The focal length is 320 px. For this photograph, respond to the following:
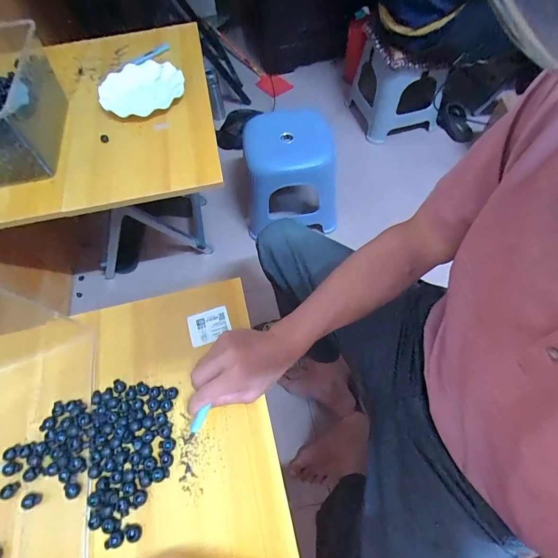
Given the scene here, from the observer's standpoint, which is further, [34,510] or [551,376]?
[34,510]

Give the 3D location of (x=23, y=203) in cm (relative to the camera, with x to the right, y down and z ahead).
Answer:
(-50.5, -15.0, 63.4)

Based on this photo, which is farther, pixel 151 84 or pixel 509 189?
pixel 151 84

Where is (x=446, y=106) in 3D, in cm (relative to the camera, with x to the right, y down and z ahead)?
(67.4, -69.4, 128.9)

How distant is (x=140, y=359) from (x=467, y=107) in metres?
1.546

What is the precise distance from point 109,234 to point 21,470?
65.9 cm

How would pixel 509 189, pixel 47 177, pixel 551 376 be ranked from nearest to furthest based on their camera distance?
pixel 551 376 → pixel 509 189 → pixel 47 177

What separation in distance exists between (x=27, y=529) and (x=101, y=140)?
646 mm

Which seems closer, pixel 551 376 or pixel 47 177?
pixel 551 376

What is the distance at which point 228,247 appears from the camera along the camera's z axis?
118.7 cm

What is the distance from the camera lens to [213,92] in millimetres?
1207

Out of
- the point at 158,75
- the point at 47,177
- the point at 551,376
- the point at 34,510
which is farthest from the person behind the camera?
the point at 158,75

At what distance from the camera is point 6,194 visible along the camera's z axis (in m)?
0.612

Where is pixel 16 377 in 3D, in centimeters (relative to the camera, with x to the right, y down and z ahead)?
(-36.6, 13.7, 44.5)

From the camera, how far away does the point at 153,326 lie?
1.556 ft

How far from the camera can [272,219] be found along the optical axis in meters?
1.038

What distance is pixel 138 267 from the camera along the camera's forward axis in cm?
109.1

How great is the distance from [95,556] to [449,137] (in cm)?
166.5

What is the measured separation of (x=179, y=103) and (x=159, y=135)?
0.084 m

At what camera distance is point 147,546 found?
1.142ft

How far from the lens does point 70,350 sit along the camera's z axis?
1.449 feet

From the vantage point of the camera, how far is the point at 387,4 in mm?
1007

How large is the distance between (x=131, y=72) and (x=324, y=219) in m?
0.670
